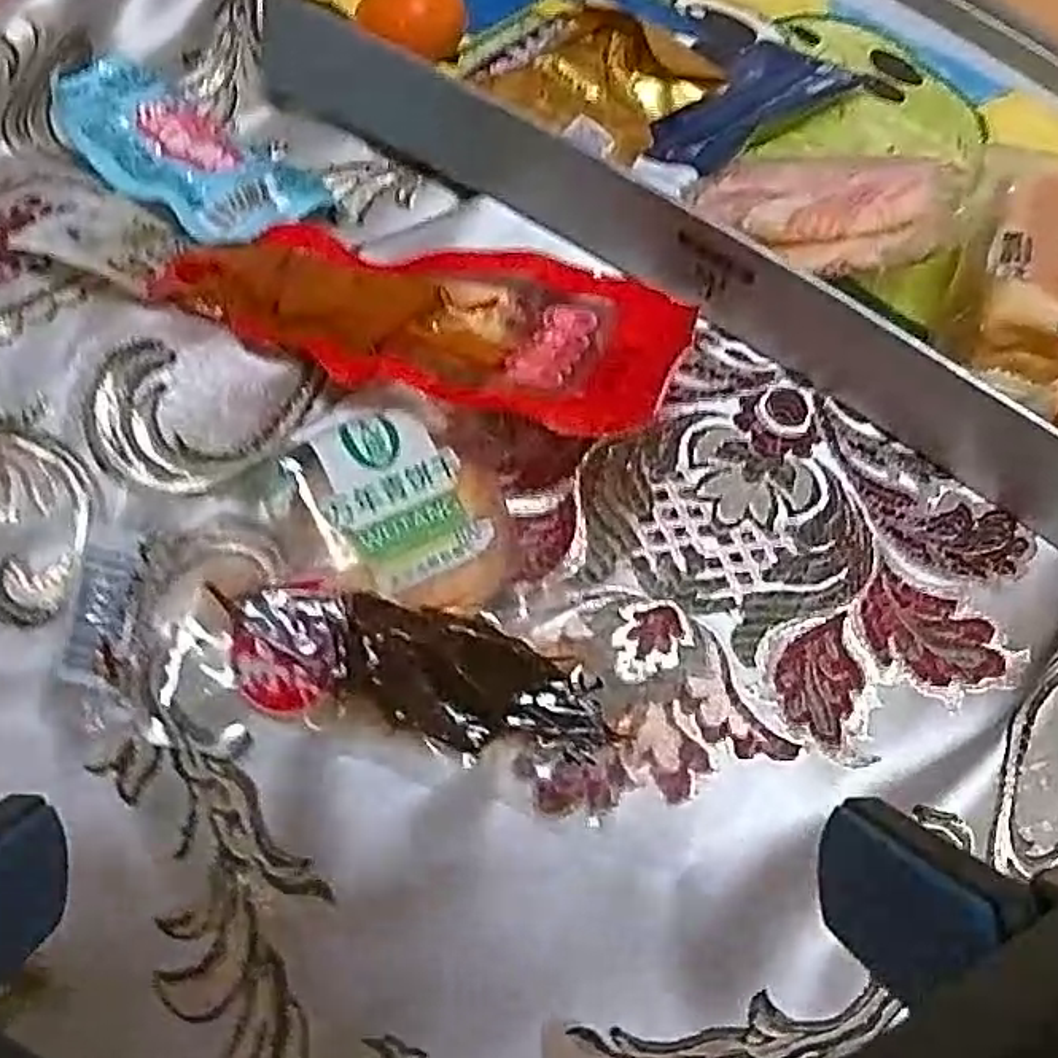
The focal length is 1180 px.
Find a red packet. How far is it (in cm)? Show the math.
Pixel: (514, 333)
Edge pixels: (170, 261), (672, 371)
Size in the image = sqrt((672 - 170)^2 + (371 - 261)^2) = 514 px
Physical size ≈ 12.5 cm
Distance = focal length * physical size / size in the image = 1180 * 12.5 / 514 = 28.7 cm
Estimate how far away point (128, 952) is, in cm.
20.3
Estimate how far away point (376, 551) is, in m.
0.26
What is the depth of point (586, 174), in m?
0.31
